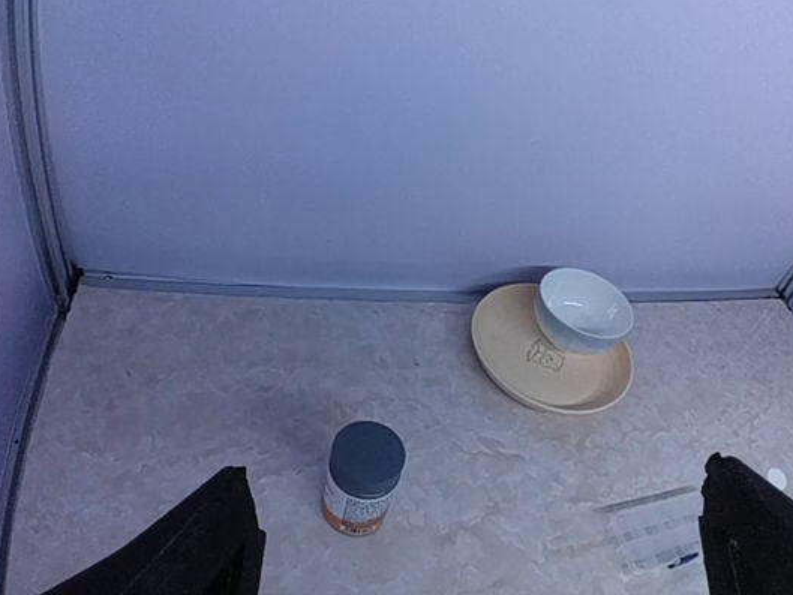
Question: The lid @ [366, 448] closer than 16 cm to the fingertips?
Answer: nope

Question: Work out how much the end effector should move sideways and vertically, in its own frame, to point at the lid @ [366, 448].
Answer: 7.3 cm left and 19.3 cm down

